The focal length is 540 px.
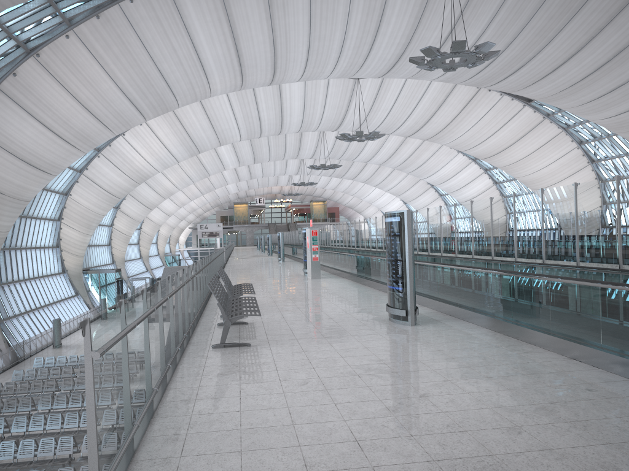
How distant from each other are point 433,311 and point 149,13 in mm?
21204

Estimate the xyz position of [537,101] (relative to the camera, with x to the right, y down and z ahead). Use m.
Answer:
(18.57, -11.16, 45.30)

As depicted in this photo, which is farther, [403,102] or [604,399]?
[403,102]

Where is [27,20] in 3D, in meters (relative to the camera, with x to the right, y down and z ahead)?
(-11.68, -8.76, 22.15)

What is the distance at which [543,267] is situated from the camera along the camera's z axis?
9.12 m

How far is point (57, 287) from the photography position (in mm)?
44315

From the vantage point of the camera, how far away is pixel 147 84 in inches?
1132

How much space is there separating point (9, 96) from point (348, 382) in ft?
85.1

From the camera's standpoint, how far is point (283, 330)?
29.0ft

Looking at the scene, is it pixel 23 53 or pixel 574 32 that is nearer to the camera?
pixel 23 53

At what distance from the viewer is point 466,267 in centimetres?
916

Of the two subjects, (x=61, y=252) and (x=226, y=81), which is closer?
(x=226, y=81)

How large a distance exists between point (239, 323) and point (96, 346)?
6.27 metres

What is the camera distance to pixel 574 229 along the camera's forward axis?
8.73 m

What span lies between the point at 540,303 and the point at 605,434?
10.6ft

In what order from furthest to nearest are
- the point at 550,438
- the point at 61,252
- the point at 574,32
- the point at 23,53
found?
the point at 61,252
the point at 574,32
the point at 23,53
the point at 550,438

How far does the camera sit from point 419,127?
5127 centimetres

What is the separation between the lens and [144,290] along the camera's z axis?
5.04 m

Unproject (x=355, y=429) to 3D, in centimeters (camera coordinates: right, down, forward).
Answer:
(31, 149, 418)

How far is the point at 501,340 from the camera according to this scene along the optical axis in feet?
24.3

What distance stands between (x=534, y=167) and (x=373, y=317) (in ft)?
157

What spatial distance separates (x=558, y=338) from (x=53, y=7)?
23.4 meters

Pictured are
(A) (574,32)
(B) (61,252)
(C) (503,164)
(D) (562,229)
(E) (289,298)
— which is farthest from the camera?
(C) (503,164)
